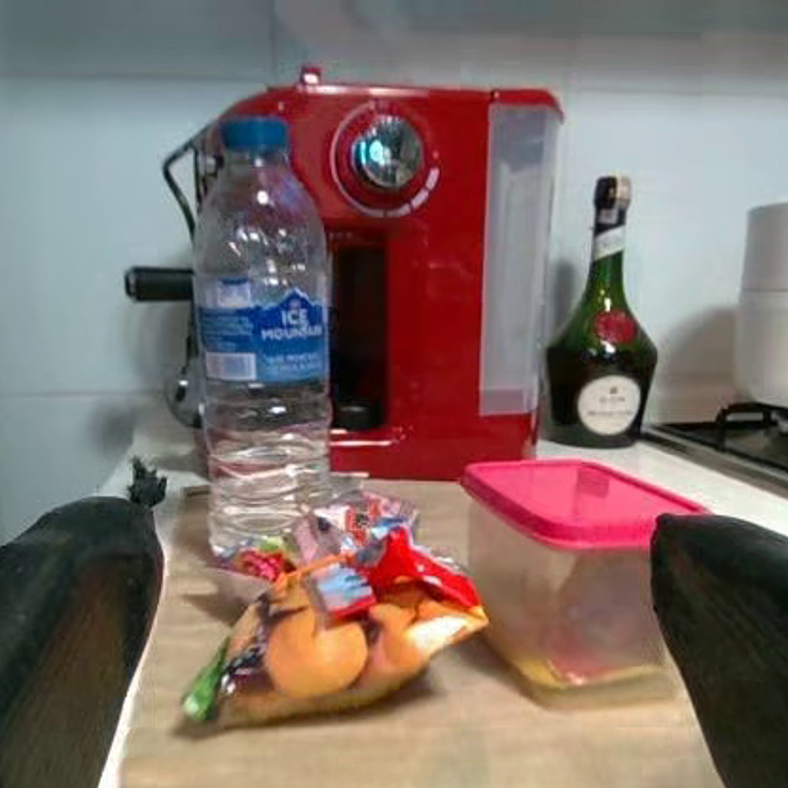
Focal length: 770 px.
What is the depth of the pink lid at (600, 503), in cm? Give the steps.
Physical span ~ 7.4 cm
Edges: (483, 503), (698, 503)
Span in pixels = 698 - 483 = 215 px
Depth = focal length * physical span / span in pixels = 770 * 7.4 / 215 = 26.5 cm
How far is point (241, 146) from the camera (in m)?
0.339
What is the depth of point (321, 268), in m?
0.352
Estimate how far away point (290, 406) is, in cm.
35.3
